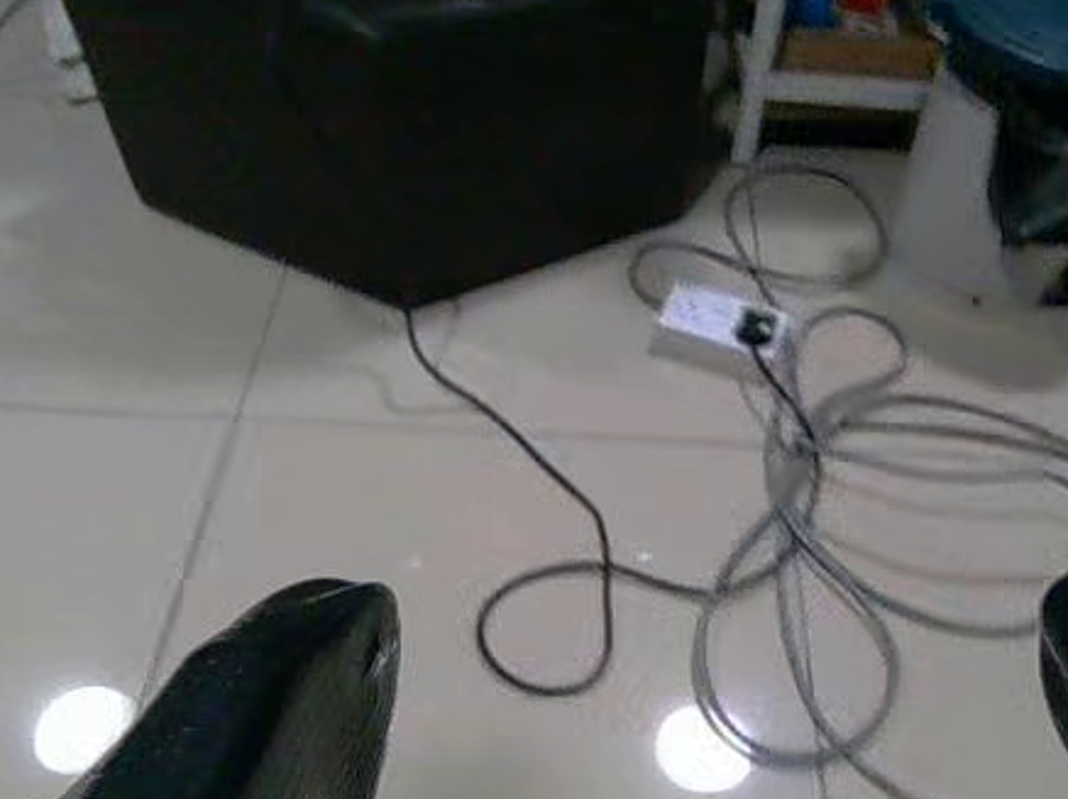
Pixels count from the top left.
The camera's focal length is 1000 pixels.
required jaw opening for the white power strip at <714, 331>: 87 millimeters
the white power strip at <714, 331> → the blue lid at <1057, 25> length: 440 millimeters
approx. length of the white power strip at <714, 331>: 140 millimeters
